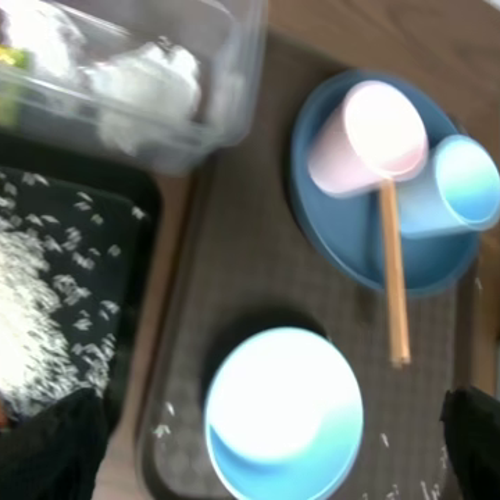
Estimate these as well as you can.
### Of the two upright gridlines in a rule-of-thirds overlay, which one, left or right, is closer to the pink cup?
right

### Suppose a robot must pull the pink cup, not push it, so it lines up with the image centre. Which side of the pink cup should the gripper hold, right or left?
left

